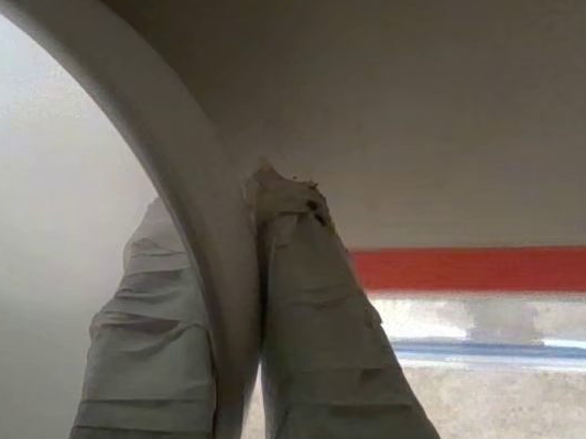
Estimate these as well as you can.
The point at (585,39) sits 150 millimetres from the camera.
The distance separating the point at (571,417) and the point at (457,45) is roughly 578 millimetres.
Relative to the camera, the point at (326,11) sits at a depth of 158 millimetres.
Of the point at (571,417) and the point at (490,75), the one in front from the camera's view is the point at (490,75).
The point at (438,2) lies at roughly 154 millimetres from the camera.
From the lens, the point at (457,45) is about 155 millimetres away.
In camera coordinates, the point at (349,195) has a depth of 160 millimetres.
